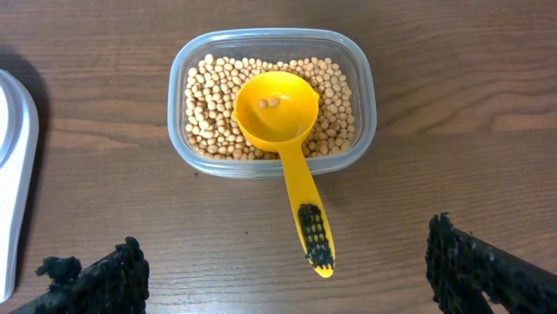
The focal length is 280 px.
1. Left/right offset of the container at column 273, row 44 with respect to the end effector? Measure in millimetres. Return JSON. Positive means left.
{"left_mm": 3}
2. How far is it, along the gripper's heading, from the fingertips to the container at column 273, row 44? Measure in millimetres. Return JSON.
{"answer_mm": 186}
3. How long is a straight line from the fingertips to the yellow plastic long-handled scoop at column 275, row 126? Measure in millimetres. Return JSON.
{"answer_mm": 158}
4. Before grasping, in my camera's picture, do I need to go up or down to point straight at the container at column 273, row 44? Return JSON.
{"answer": "up"}
